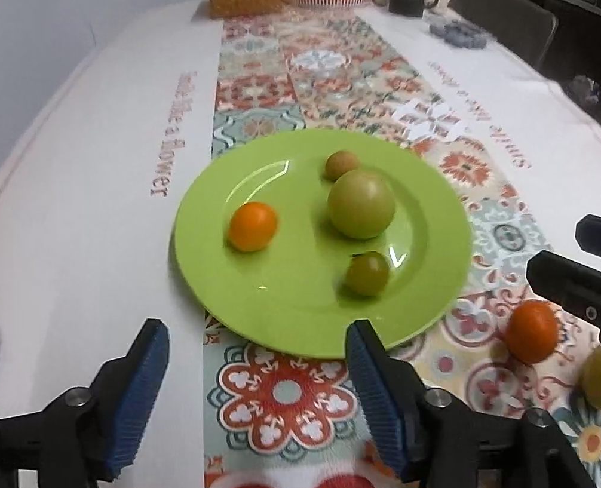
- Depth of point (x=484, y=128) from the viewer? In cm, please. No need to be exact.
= 38
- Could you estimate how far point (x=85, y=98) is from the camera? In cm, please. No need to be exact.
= 45
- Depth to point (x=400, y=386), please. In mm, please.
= 86
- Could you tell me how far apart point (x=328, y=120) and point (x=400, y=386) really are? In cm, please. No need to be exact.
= 34
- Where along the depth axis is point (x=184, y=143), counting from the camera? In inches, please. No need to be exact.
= 14
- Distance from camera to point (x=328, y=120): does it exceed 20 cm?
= Yes.
